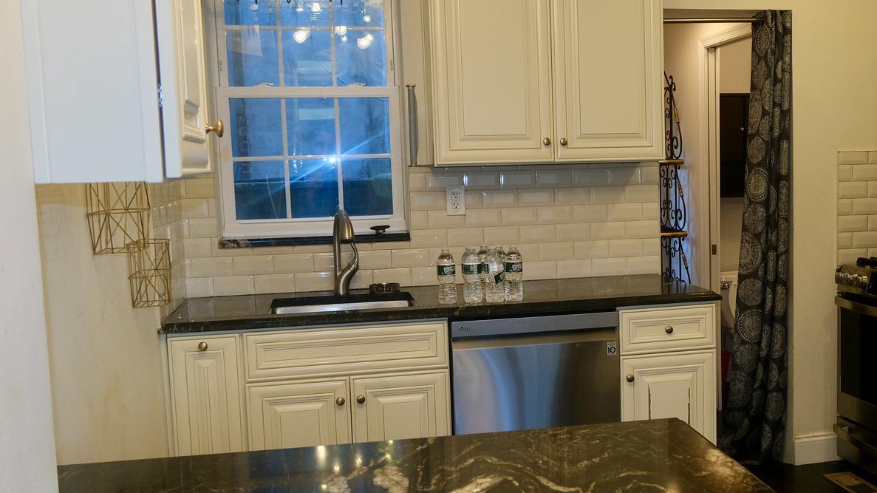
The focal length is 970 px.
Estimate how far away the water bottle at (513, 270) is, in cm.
345.2
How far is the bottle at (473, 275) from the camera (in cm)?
344.2
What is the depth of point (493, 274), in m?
3.430
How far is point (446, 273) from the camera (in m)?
3.438
